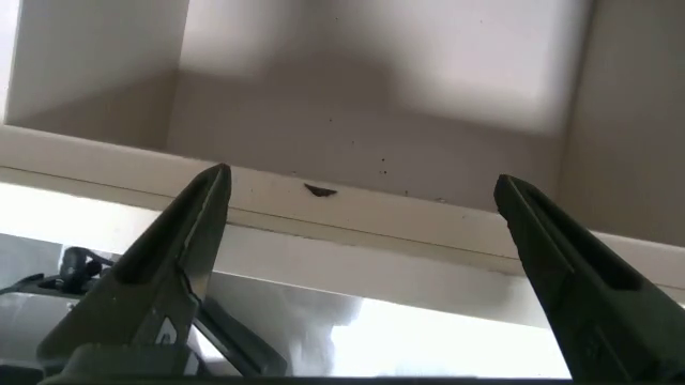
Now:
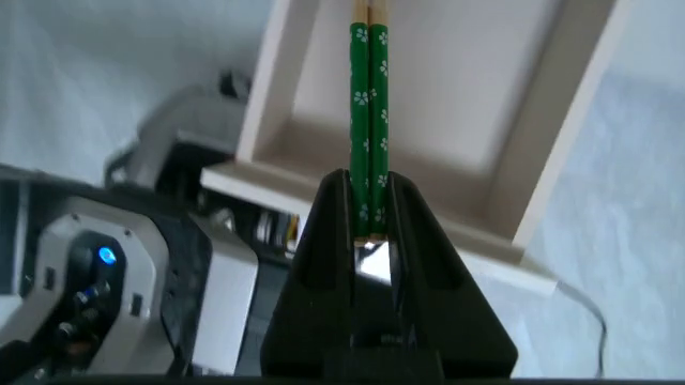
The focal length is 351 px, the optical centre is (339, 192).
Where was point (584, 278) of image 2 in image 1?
out of view
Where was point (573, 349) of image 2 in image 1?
out of view
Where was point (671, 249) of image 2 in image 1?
out of view
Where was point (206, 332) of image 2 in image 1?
out of view
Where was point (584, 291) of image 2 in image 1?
out of view
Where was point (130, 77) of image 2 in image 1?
out of view
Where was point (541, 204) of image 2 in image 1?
out of view
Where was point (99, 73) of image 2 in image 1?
out of view
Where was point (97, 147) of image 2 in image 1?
out of view
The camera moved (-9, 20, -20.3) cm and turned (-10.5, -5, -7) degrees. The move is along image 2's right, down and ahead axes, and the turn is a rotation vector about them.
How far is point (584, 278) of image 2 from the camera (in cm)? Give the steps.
Match in image 1: out of view, so can't triangulate
Estimated depth ≈ 92.3 cm
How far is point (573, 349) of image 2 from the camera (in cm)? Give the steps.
Match in image 1: out of view, so can't triangulate
Estimated depth ≈ 98.3 cm
